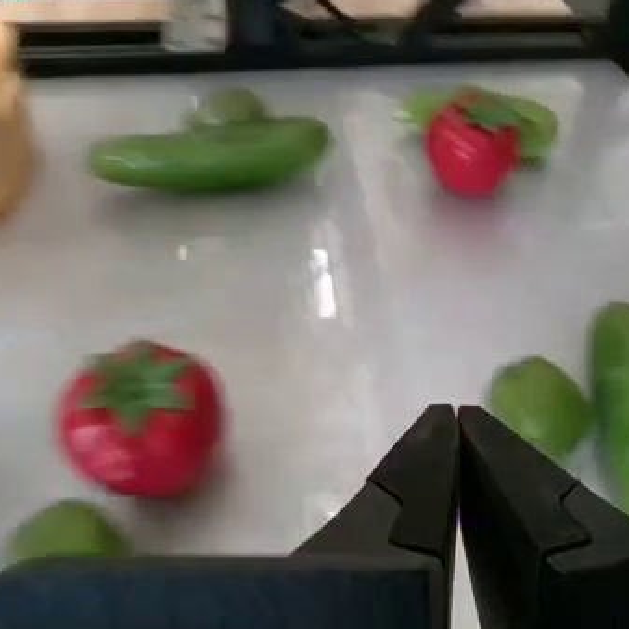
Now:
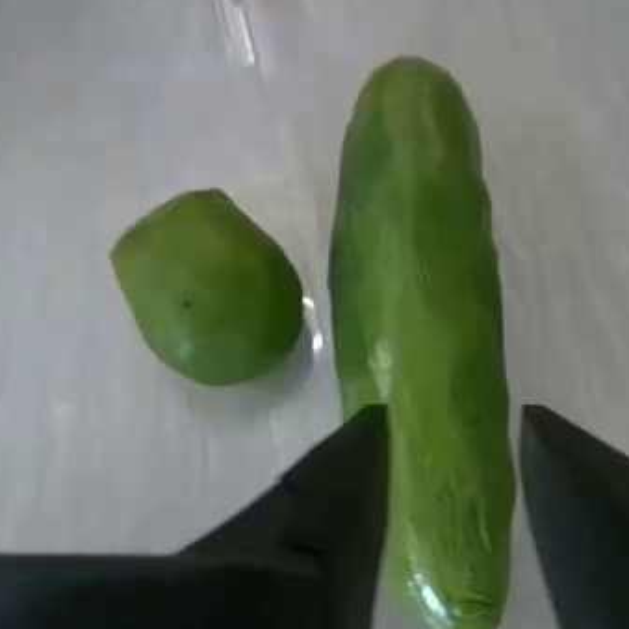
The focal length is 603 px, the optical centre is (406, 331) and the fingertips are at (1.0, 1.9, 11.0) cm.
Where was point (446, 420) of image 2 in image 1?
out of view
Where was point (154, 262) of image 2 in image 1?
[525, 387]
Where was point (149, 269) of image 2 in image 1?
[522, 391]
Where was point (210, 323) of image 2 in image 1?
[554, 420]
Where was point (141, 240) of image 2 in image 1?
[514, 377]
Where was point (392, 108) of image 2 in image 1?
[621, 325]
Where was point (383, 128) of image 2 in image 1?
[618, 334]
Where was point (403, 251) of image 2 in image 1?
out of view
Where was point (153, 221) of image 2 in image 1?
[517, 369]
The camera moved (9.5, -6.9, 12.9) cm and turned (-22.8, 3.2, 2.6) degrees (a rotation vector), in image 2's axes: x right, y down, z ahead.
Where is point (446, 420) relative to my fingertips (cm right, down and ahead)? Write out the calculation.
Same point in image 1: out of view, so can't triangulate
Estimated depth ≈ 12.9 cm
Right of the camera = (x - centre x) × depth / focal length = (446 - 406) × 12.9 / 603 = 0.9 cm
Down from the camera = (y - centre y) × depth / focal length = (420 - 331) × 12.9 / 603 = 1.9 cm
From the fingertips = (right, down, depth) - fingertips = (0.9, 1.9, 12.9) - (1.0, 1.9, 11.0) = (-0.1, 0.0, 1.9) cm
If I closed now, would that point be between the fingertips? no
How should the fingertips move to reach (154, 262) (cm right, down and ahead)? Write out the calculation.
Same point in image 1: (525, 387)
Lens distortion: small
Corrected for the turn = (525, 387) rotated by (22.8, -3.2, -2.6) degrees = (491, 137)
Disparity in x = 491 - 154 = 337 px
Pixels from centre = 491 - 406 = 85 px
Depth = (focal length × move right - pixels from centre × move ahead) / disparity = (603 × 9.5 - 85 × 12.9) / 337 = (5728.5 - 1096.5) / 337 = 4632 / 337 = 13.7 cm
Right of the camera = (x - centre x) × depth / focal length = (154 - 406) × 13.7 / 603 = -5.7 cm
Down from the camera = (y - centre y) × depth / focal length = (262 - 331) × 13.7 / 603 = -1.6 cm
From the fingertips = (right, down, depth) - fingertips = (-5.7, -1.6, 13.7) - (1.0, 1.9, 11.0) = (-6.7, -3.5, 2.7) cm
If I closed now, would that point be between the fingertips? no
